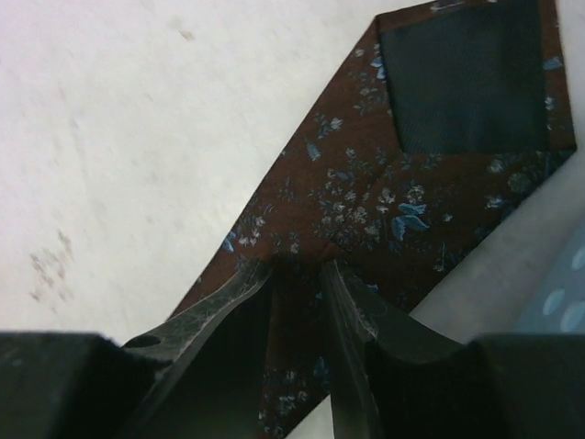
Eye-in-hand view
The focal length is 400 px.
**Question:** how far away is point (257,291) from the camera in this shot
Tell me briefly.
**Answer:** Point (257,291) has a depth from the camera of 4.3 inches.

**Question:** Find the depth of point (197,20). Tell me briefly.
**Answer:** The photo places point (197,20) at a depth of 6.4 inches.

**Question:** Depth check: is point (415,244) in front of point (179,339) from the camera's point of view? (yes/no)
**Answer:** No.

